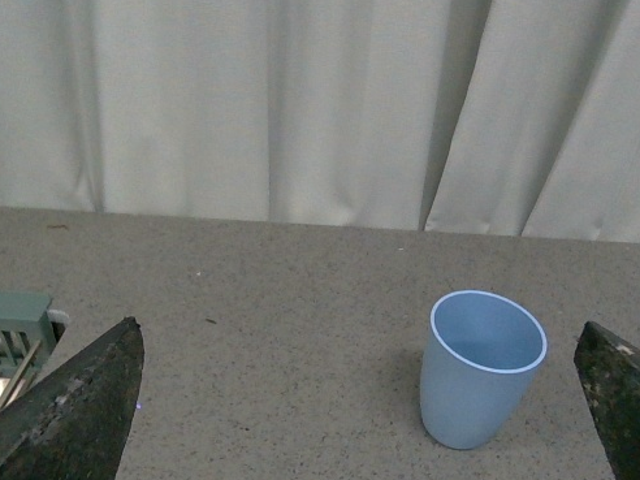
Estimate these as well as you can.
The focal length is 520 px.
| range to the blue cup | 13 inches |
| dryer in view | false |
